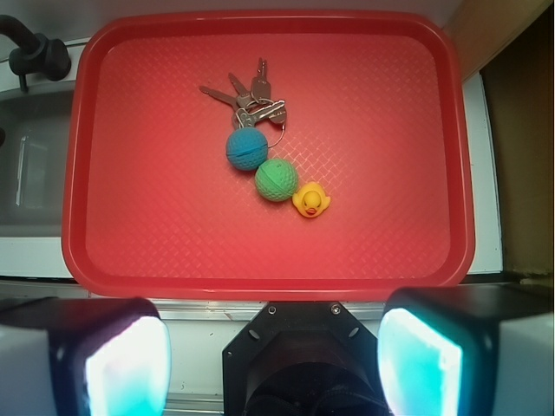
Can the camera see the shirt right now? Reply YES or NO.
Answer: NO.
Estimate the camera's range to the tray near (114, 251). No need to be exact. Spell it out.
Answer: Two hundred eighty-six millimetres.
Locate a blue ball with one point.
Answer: (247, 150)
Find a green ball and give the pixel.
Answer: (276, 181)
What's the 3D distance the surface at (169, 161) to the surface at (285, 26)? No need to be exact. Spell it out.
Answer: One hundred eighty-eight millimetres.
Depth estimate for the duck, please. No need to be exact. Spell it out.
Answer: Two hundred sixty millimetres.
